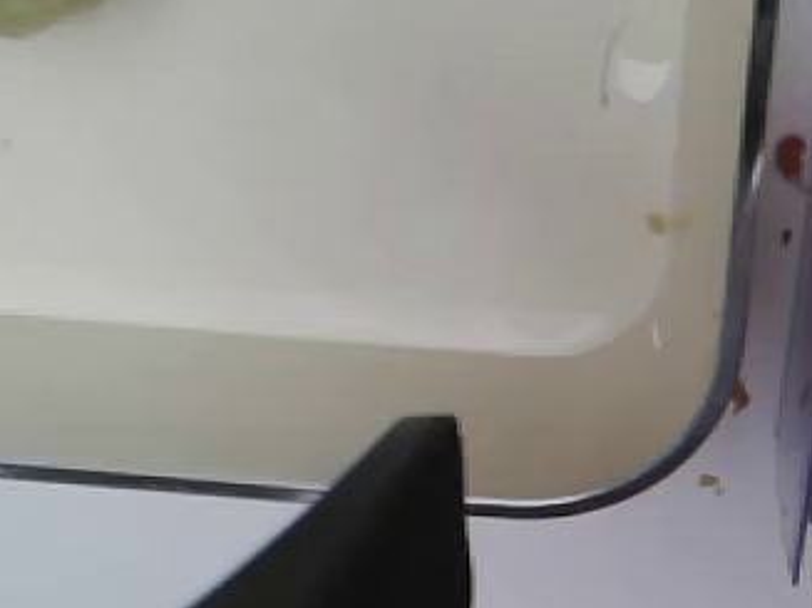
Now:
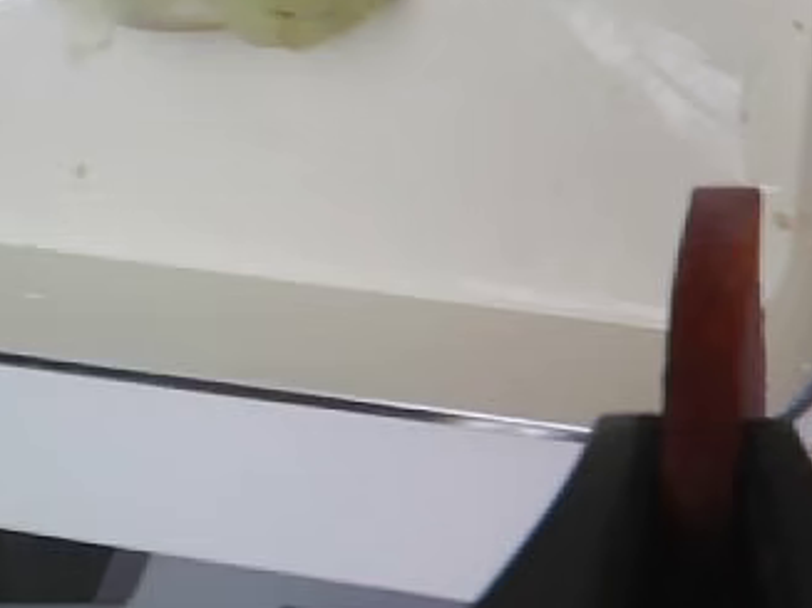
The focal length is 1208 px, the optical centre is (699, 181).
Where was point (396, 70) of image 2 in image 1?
[162, 59]
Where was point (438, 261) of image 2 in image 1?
[240, 293]
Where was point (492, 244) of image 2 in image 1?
[307, 269]
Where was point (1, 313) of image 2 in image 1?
out of view
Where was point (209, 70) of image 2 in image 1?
out of view
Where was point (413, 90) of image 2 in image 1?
[187, 83]
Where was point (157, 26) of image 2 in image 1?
out of view
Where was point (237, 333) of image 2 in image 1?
out of view
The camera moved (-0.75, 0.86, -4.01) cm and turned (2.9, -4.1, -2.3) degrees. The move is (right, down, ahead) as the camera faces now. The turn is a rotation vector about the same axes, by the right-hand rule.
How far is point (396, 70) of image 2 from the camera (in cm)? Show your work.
In image 1: (162, 59)
Lens distortion: small
Corrected for the turn = (162, 59) rotated by (-2.9, 4.1, 2.3) degrees = (268, 104)
Disparity in x = 268 − 396 = -128 px
Pixels from centre = 268 − 699 = -431 px
Depth = (focal length × move right − pixels from centre × move ahead) ÷ disparity = (1208 × (-0.75) − (-431) × (-4.01)) ÷ (-128) = (-906 − 1728.31) ÷ (-128) = -2634.31 ÷ (-128) = 20.6 cm
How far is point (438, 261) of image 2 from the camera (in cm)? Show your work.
In image 1: (240, 293)
Lens distortion: small
Corrected for the turn = (240, 293) rotated by (-2.9, 4.1, 2.3) degrees = (329, 335)
Disparity in x = 329 − 438 = -109 px
Pixels from centre = 329 − 699 = -370 px
Depth = (focal length × move right − pixels from centre × move ahead) ÷ disparity = (1208 × (-0.75) − (-370) × (-4.01)) ÷ (-109) = (-906 − 1483.7) ÷ (-109) = -2389.7 ÷ (-109) = 21.9 cm
